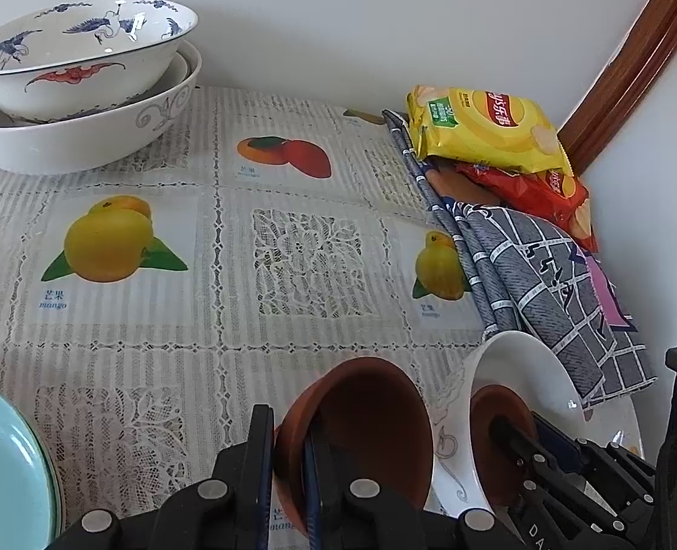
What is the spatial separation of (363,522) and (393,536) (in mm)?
11

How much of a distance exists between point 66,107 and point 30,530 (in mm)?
228

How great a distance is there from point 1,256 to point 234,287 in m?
0.15

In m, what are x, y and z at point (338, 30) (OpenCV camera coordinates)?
(0.011, -0.268, 0.345)

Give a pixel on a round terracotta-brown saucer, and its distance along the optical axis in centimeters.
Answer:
(363, 434), 12.8 centimeters

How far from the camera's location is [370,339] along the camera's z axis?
23.1cm

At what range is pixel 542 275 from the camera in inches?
12.03

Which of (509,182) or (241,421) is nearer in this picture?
(241,421)

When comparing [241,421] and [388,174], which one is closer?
[241,421]

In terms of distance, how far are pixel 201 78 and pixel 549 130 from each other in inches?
14.84

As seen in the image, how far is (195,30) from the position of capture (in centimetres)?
30.0

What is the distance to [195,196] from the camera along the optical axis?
0.782ft

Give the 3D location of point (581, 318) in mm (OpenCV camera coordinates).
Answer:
(247, 34, 317)

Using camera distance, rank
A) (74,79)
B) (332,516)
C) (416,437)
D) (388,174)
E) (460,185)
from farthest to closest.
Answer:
(460,185)
(388,174)
(74,79)
(416,437)
(332,516)

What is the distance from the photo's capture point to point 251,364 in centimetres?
19.0

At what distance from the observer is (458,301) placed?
29.0 cm

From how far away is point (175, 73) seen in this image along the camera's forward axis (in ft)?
0.76

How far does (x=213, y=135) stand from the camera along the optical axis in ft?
0.95
